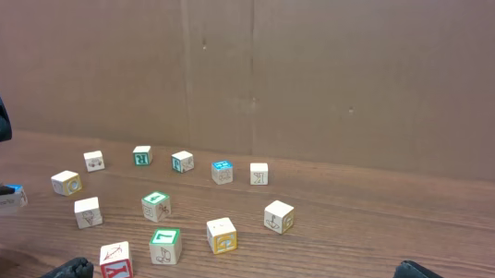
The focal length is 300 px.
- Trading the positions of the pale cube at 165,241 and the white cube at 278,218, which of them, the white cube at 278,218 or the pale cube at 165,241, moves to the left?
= the white cube
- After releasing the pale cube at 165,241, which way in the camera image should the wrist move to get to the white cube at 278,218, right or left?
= right
